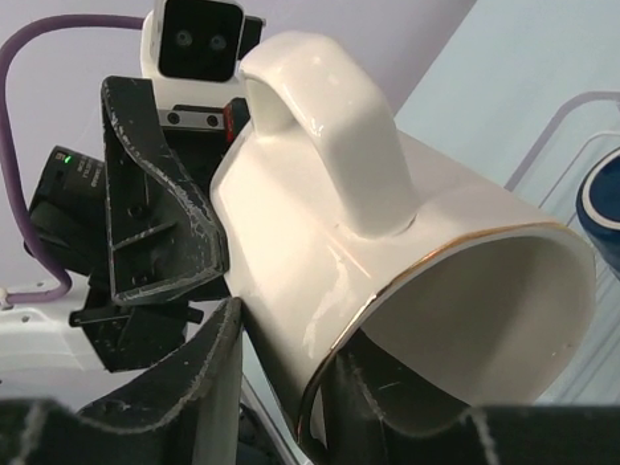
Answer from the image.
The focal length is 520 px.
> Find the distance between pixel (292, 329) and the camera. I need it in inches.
It's roughly 4.9 in from the lens.
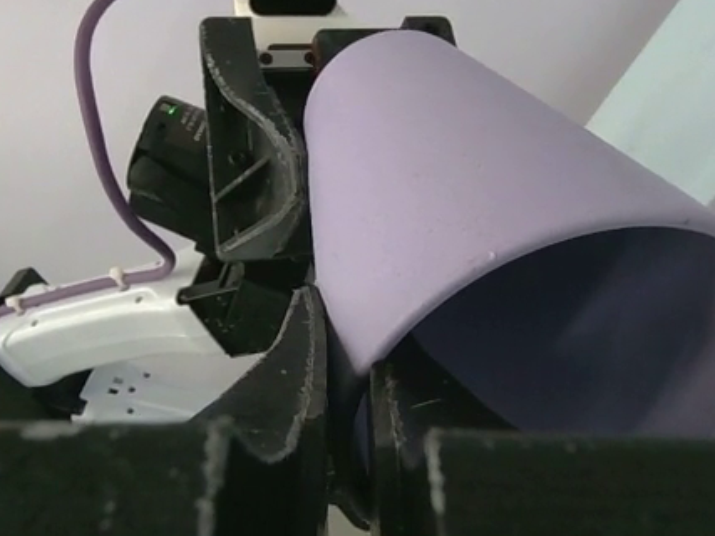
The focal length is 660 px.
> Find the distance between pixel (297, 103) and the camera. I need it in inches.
It's roughly 11.4 in from the lens.
